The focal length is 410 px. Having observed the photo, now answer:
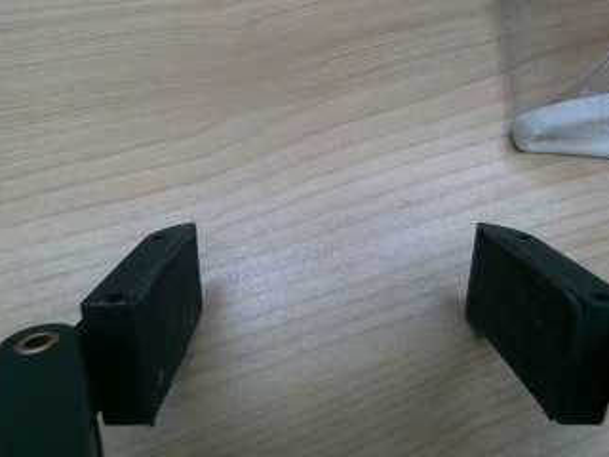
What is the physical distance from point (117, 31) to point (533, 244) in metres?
0.180

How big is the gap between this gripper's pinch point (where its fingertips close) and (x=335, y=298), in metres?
0.026

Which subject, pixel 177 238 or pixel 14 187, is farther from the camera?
pixel 14 187

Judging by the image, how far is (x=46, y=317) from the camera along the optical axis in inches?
4.78

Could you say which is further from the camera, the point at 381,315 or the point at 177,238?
the point at 381,315

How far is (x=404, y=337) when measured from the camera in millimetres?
131

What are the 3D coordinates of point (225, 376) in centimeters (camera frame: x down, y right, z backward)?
(4.4, -2.4, -12.4)

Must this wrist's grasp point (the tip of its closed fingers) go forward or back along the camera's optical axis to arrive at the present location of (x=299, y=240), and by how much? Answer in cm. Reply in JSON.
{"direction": "forward", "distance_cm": 3.1}

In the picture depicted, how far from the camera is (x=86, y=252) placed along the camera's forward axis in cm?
13.1

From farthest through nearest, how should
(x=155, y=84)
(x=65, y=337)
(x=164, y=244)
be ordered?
(x=155, y=84) > (x=164, y=244) > (x=65, y=337)

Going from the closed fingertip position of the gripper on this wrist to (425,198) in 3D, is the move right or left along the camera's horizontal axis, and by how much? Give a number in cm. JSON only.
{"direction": "right", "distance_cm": 3.9}

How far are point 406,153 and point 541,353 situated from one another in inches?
3.95

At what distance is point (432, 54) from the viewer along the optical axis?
0.185 m

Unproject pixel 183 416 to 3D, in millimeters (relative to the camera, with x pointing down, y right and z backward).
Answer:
(55, -35, -119)

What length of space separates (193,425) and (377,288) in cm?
7.1

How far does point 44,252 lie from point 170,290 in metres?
0.072

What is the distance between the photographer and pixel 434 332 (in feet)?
0.444

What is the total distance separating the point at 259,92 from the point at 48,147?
0.082 metres

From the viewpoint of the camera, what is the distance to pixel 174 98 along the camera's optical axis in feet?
0.542

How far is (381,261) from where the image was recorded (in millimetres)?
148

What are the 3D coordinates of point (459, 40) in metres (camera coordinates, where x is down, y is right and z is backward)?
(-0.085, 0.070, -0.189)

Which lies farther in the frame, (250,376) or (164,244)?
(250,376)

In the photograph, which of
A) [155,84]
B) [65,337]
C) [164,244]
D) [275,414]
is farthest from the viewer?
[155,84]

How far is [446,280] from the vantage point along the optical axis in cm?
14.9

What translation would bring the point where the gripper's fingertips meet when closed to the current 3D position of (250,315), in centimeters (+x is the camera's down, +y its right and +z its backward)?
(2.0, -2.4, -1.7)

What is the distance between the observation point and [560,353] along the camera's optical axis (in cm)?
7.7

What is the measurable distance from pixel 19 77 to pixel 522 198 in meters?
0.202
